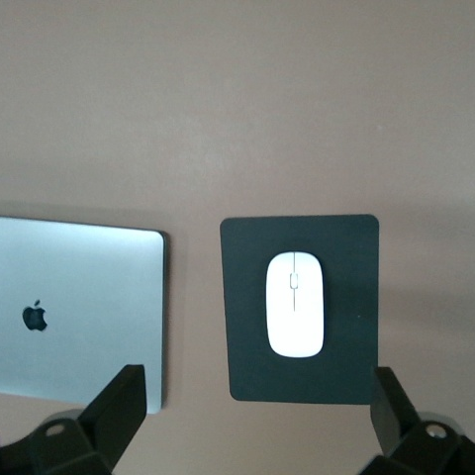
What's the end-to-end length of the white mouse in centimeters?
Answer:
That's around 11.0 centimeters.
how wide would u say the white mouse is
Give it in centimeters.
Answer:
Roughly 5.7 centimeters.
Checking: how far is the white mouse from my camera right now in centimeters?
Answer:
38.6 centimeters.
